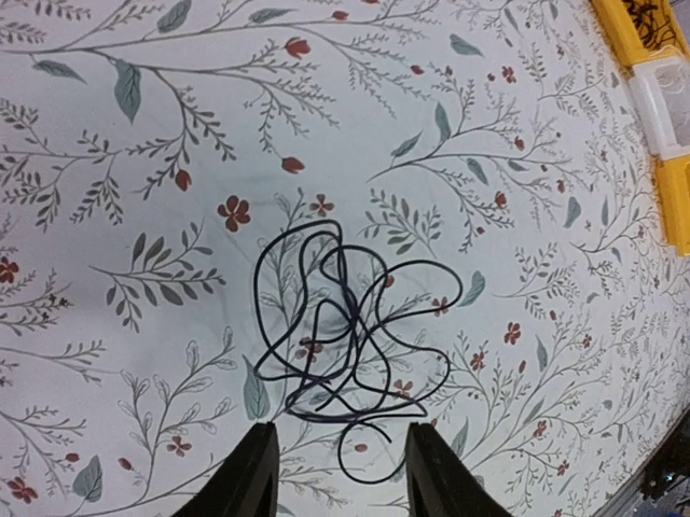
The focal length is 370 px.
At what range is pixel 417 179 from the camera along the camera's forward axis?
213 millimetres

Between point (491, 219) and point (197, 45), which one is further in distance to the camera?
point (491, 219)

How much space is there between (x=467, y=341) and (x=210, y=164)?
18.4cm

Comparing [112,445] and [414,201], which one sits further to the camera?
[414,201]

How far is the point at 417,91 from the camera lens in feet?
0.713

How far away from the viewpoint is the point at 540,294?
24.7cm

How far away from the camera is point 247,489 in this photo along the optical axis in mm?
69

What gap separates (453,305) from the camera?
0.715 ft

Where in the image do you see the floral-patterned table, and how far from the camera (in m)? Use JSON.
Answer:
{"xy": [604, 355], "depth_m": 0.280}

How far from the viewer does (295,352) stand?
18.3 centimetres

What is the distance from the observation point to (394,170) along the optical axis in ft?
0.683

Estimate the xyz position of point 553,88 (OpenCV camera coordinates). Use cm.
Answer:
(19.1, -14.9, 27.1)

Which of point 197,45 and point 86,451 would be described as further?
point 197,45

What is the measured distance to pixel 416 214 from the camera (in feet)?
0.694

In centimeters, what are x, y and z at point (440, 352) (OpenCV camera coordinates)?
(6.0, 6.1, 21.3)

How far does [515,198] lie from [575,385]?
0.572 feet

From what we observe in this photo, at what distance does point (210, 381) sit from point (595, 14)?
0.574m

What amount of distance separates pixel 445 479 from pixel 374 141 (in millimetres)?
179
